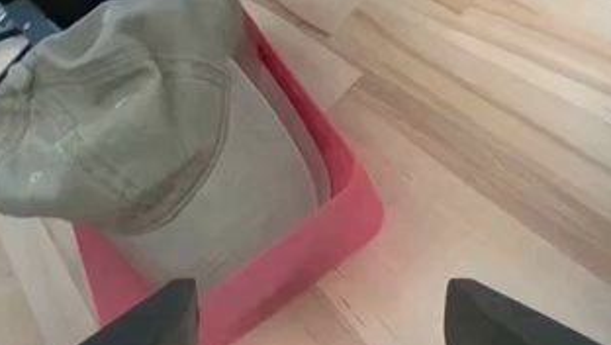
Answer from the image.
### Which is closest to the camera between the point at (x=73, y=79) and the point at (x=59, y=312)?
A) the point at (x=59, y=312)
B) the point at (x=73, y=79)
B)

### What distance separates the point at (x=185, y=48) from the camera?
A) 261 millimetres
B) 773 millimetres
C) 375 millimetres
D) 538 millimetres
C)

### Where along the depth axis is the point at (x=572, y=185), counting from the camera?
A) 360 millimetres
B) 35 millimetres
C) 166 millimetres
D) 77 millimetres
A)

